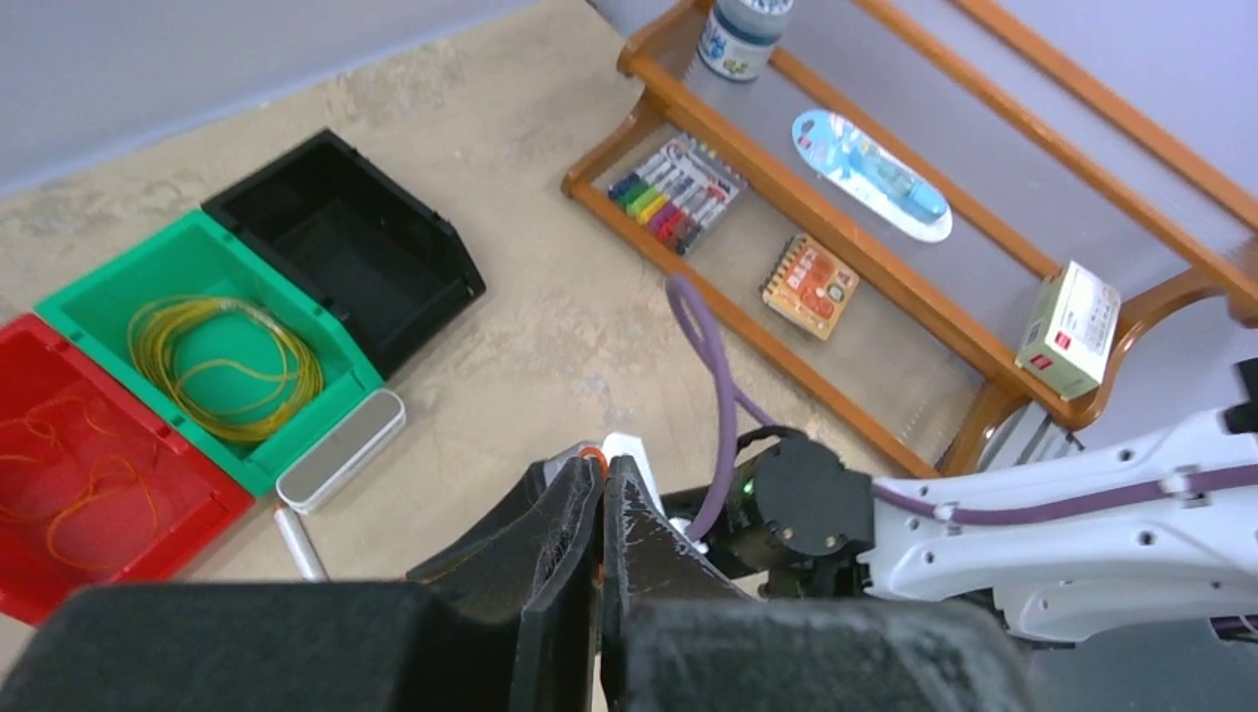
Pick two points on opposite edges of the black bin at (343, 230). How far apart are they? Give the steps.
Real size ≈ 18.1 cm
Edges: (270, 164), (442, 324)
Apparent size = √((442 - 270)² + (324 - 164)²) = 235 px
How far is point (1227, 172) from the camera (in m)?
0.51
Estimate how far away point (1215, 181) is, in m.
0.46
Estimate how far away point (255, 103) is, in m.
0.61
